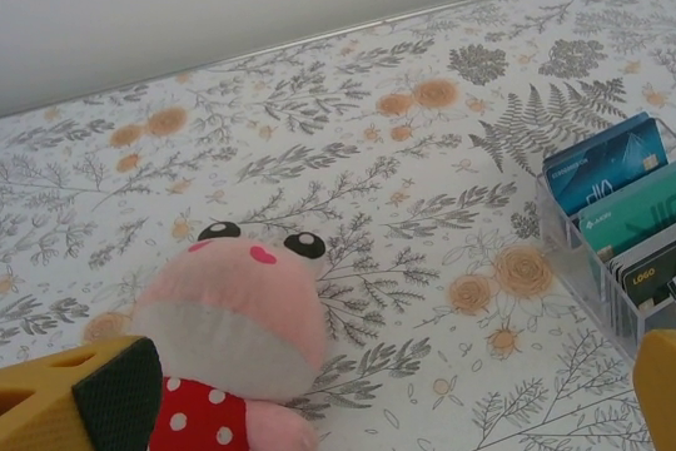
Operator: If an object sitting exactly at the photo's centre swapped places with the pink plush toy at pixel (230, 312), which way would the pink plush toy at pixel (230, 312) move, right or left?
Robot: right
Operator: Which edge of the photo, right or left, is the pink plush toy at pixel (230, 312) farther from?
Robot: right
